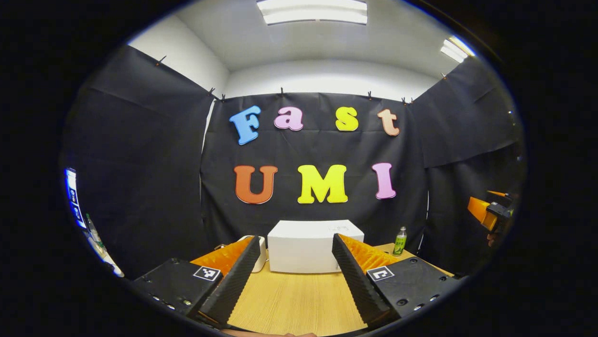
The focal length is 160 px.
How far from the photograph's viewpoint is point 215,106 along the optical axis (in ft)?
3.578

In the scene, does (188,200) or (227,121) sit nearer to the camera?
(188,200)

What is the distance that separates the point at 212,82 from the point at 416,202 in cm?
266.3

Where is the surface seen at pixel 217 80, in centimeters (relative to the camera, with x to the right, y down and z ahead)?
(-114.3, -141.0, 157.9)

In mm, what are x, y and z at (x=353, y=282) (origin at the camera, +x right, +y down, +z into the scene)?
(37, 86, 70)

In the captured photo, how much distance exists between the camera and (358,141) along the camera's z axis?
104.3 centimetres

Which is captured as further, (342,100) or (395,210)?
(342,100)

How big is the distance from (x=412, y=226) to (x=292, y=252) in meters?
0.950

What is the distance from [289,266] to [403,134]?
1.240m

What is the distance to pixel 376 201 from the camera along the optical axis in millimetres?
916

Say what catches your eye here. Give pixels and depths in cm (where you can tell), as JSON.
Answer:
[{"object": "green bottle", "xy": [400, 241], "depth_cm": 57.7}, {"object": "wooden desk", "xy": [291, 302]}, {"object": "white microwave oven", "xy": [312, 245], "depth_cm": 53.0}]

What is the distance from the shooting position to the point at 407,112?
1019 mm

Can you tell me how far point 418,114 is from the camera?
969 millimetres

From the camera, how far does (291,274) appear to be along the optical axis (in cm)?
52.7

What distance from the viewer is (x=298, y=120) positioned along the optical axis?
3.575 ft

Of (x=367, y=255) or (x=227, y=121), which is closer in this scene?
(x=367, y=255)

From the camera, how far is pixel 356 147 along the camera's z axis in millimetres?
1038

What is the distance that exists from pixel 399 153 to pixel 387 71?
1.787 m
